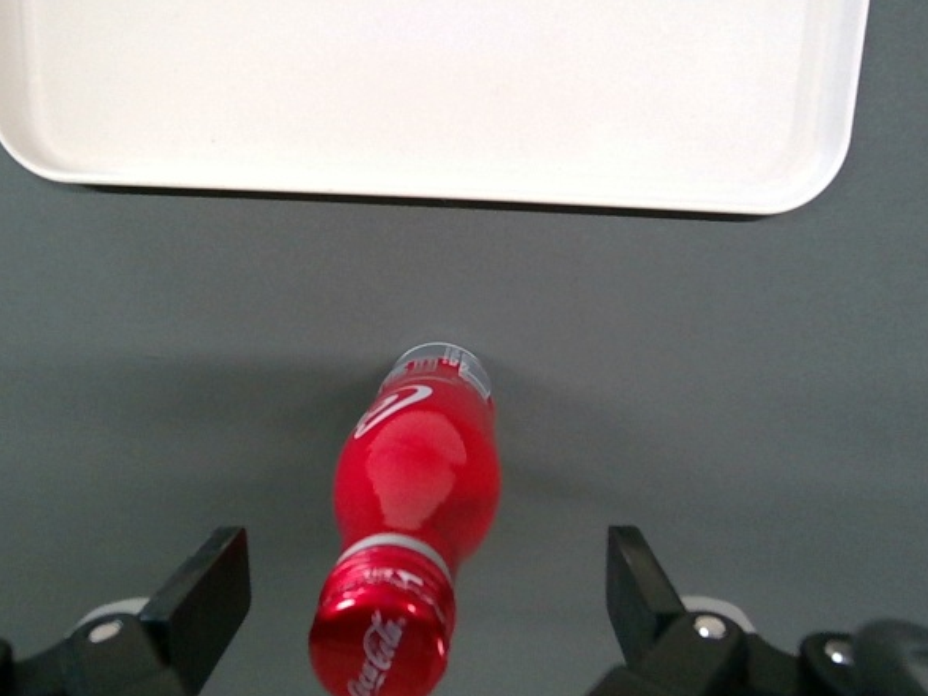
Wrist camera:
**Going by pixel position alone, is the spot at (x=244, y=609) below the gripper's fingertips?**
yes

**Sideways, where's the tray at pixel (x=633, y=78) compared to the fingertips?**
right 8.5 cm

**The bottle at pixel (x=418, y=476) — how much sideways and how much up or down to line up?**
left 0.1 cm and up 1.3 cm

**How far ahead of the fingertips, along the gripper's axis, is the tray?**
13.0 cm

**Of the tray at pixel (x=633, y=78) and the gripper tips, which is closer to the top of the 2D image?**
the tray at pixel (x=633, y=78)

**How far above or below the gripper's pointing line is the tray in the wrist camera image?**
up 14.7 cm

